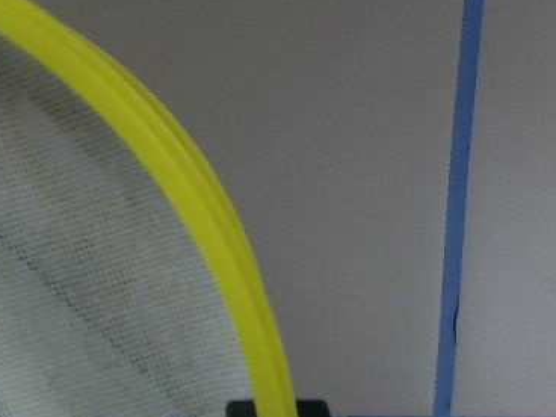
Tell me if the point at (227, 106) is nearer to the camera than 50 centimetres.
yes
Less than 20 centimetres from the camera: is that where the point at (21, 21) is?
yes
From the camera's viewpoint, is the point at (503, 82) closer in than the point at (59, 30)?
no
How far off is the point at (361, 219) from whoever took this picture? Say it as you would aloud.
thirty-five centimetres
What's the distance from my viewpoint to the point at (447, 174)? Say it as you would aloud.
thirty-six centimetres
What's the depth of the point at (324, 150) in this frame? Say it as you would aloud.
thirty-four centimetres
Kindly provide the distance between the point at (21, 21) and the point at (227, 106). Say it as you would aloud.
twenty-one centimetres
